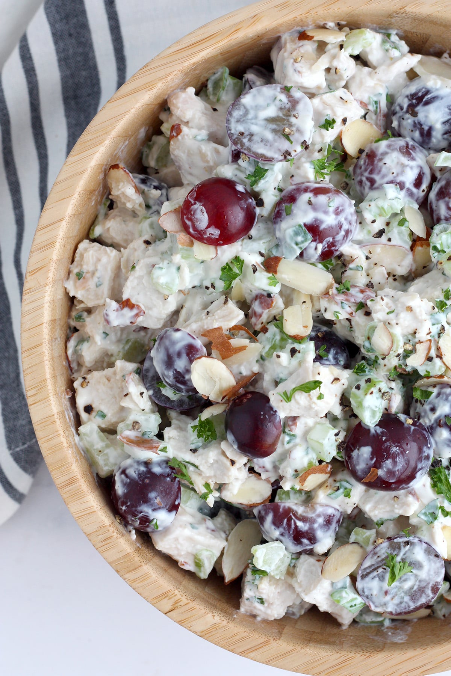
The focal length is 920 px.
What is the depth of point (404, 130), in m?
0.237
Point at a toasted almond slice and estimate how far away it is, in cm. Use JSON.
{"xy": [300, 275], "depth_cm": 22.6}
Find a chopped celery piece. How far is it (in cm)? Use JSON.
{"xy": [101, 449], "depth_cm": 24.2}
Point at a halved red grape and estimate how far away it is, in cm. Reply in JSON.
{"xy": [407, 583], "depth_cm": 23.0}
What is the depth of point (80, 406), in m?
0.242
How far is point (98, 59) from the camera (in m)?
0.298
